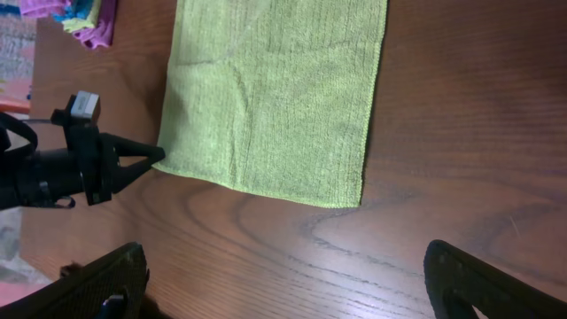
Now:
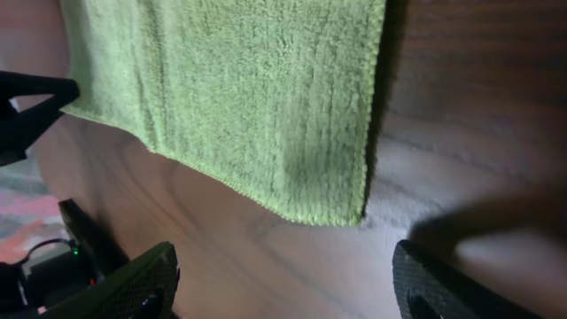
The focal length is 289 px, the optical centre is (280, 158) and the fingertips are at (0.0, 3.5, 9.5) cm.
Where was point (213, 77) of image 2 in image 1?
[286, 147]
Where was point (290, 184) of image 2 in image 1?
[330, 188]
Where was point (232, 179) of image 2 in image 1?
[291, 196]
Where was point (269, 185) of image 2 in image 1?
[316, 194]
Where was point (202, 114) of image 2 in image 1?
[274, 165]
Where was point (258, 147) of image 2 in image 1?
[309, 178]
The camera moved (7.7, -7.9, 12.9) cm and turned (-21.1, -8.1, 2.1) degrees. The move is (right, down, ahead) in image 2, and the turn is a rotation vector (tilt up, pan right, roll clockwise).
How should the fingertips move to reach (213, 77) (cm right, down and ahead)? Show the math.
Same point in image 1: (286, 147)
Lens distortion: small
Without the rotation = (286, 147) rotated by (21.1, 8.1, -2.1) degrees = (328, 31)
Parallax in x = 328 - 213 = 115 px
Pixels from centre = 328 - 280 = 48 px
Depth = (focal length * move right - pixels from centre * move ahead) / parallax = (289 * 7.7 - 48 * 12.9) / 115 = (2225.3 - 619.2) / 115 = 1606.1 / 115 = 14.0 cm
Right of the camera = (x - centre x) * depth / focal length = (213 - 280) * 14.0 / 289 = -3.2 cm
Down from the camera = (y - centre y) * depth / focal length = (77 - 158) * 14.0 / 289 = -3.9 cm
From the fingertips = (right, down, depth) - fingertips = (-3.2, -3.9, 14.0) - (0.0, 3.5, 9.5) = (-3.2, -7.4, 4.5) cm
If I closed now, would that point be between the fingertips? no
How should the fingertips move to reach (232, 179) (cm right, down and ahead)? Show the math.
Same point in image 1: (291, 196)
Lens distortion: small
Without the rotation = (291, 196) rotated by (21.1, 8.1, -2.1) degrees = (333, 86)
Parallax in x = 333 - 232 = 101 px
Pixels from centre = 333 - 280 = 53 px
Depth = (focal length * move right - pixels from centre * move ahead) / parallax = (289 * 7.7 - 53 * 12.9) / 101 = (2225.3 - 683.7) / 101 = 1541.6 / 101 = 15.3 cm
Right of the camera = (x - centre x) * depth / focal length = (232 - 280) * 15.3 / 289 = -2.5 cm
Down from the camera = (y - centre y) * depth / focal length = (179 - 158) * 15.3 / 289 = 1.1 cm
From the fingertips = (right, down, depth) - fingertips = (-2.5, 1.1, 15.3) - (0.0, 3.5, 9.5) = (-2.5, -2.4, 5.8) cm
If I closed now, would that point be between the fingertips? no
